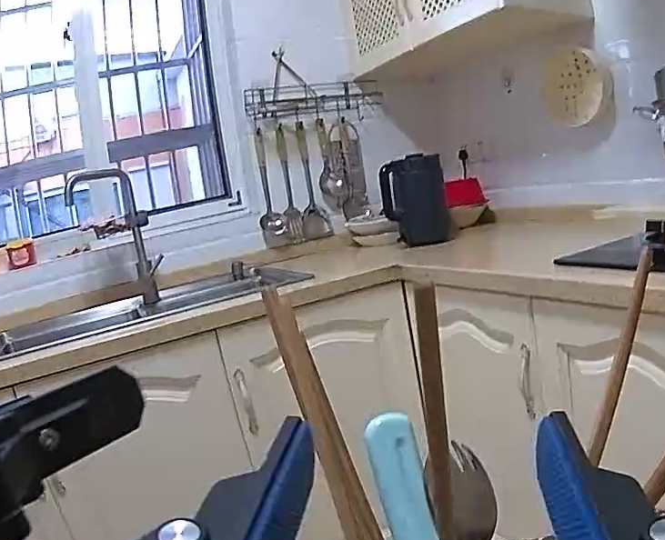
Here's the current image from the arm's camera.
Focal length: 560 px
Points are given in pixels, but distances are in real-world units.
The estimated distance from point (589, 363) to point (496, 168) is 3.4 feet.
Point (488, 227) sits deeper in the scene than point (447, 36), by 0.8 feet.
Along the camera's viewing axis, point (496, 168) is 5.6 feet out.
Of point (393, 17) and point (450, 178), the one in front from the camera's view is point (393, 17).
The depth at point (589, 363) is 2.6 feet.
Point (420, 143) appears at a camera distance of 6.2 feet.
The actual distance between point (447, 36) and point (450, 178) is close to 2.1 feet.
